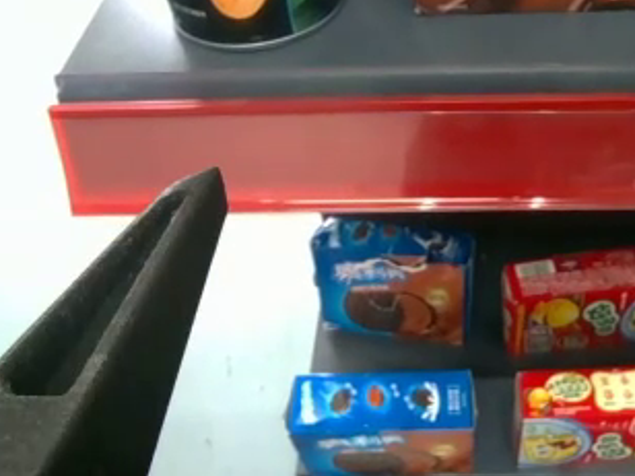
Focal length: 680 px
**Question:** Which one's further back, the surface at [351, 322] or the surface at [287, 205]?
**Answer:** The surface at [351, 322] is farther.

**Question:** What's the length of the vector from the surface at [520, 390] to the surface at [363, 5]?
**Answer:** Around 328 mm, point to point.

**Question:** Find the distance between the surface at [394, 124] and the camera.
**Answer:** That's 228 mm.

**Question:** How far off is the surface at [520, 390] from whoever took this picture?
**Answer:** Looks like 479 mm.

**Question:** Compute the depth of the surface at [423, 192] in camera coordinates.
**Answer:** It's 238 mm away.

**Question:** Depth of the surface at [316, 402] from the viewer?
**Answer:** Its depth is about 502 mm.

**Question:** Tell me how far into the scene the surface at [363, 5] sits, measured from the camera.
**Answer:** It's about 255 mm away.

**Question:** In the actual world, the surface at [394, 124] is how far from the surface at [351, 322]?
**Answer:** approx 406 mm

